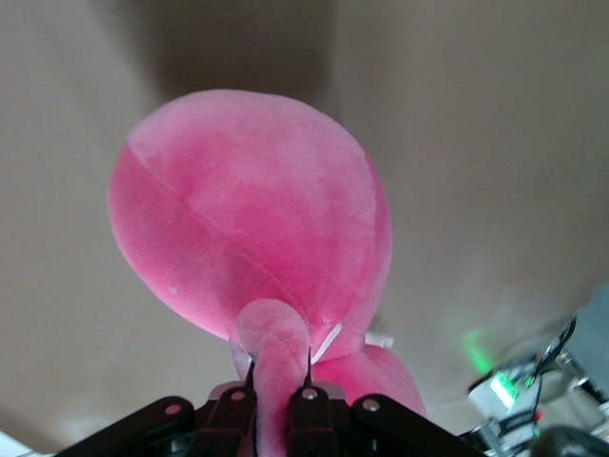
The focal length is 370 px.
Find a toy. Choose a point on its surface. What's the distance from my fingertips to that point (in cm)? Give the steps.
Where the fingertips would meet: pixel (282, 364), depth ≈ 16.4 cm
Toy: pixel (250, 214), depth ≈ 16.4 cm
Ahead = object depth - fingertip depth = 16.4 - 16.4 = 0.0 cm
Right of the fingertips ≈ -1.4 cm
Down from the fingertips ≈ -6.7 cm
Straight-line distance = √(ahead² + right² + down²) = √(0.0² + (-1.4)² + (-6.7)²) = 6.8 cm
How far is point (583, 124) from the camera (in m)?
0.468
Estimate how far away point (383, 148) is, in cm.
39.6
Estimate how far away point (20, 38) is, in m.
0.242
